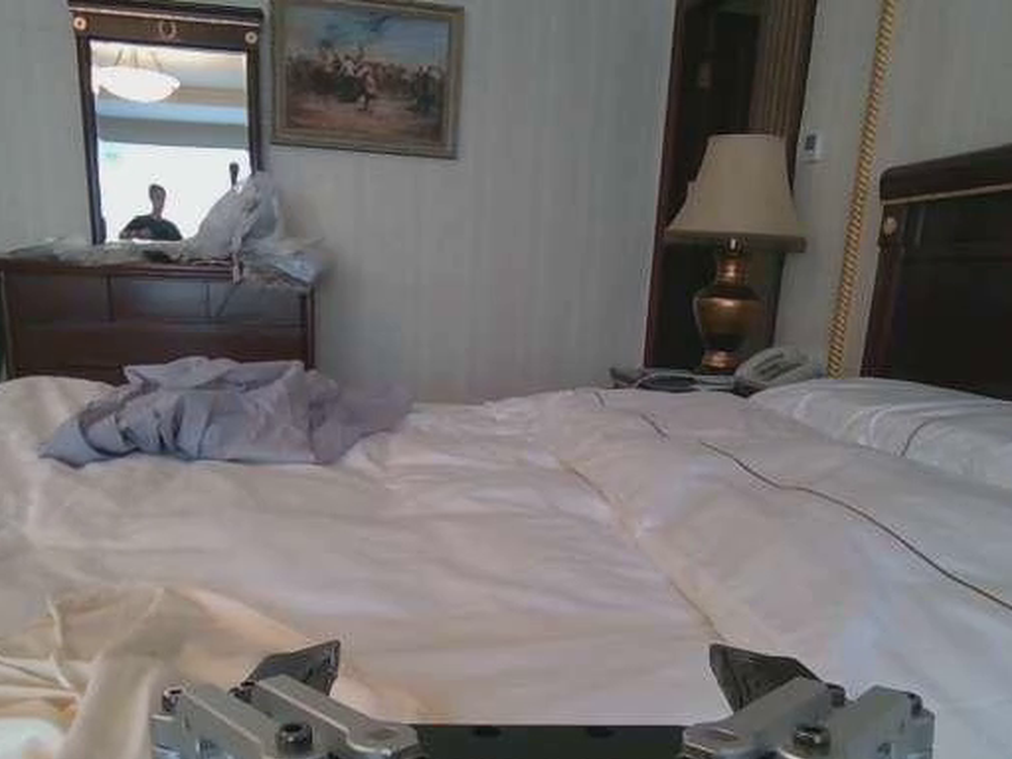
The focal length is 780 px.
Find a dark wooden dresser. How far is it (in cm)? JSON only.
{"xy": [82, 321], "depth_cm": 292.2}
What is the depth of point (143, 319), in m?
2.956
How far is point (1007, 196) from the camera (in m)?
1.617
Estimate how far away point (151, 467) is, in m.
1.049
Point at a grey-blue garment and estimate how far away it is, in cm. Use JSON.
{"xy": [222, 410], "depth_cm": 113.9}
